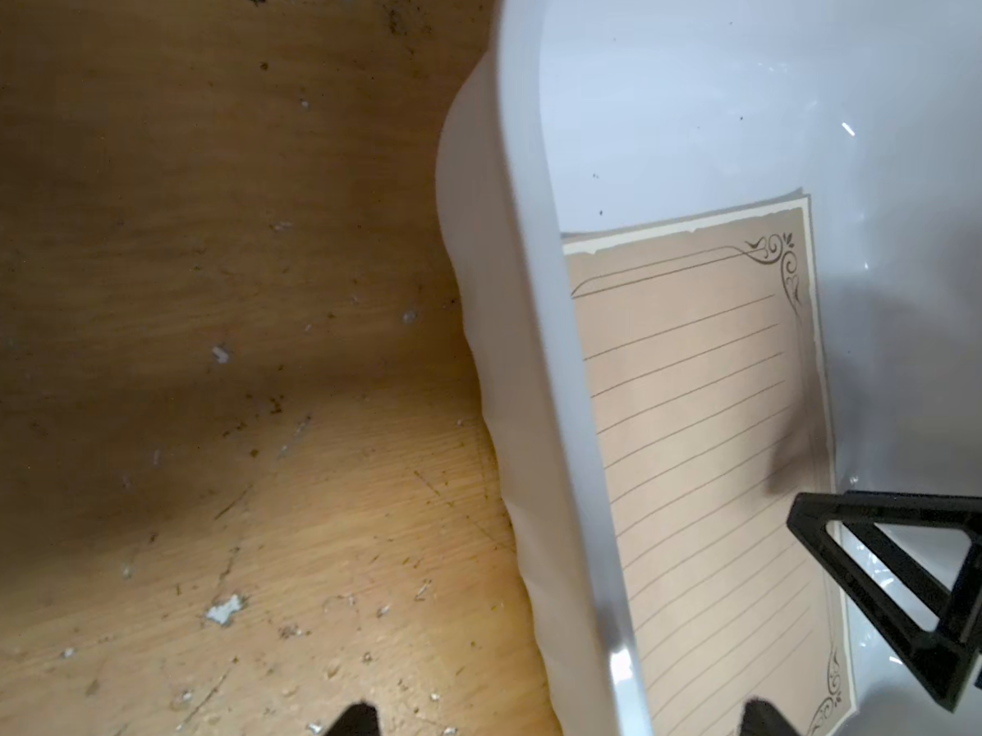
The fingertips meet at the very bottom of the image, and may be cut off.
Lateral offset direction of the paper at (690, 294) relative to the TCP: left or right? Relative to the end effector, the paper at (690, 294) falls on the right.
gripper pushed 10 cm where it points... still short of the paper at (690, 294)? Yes.
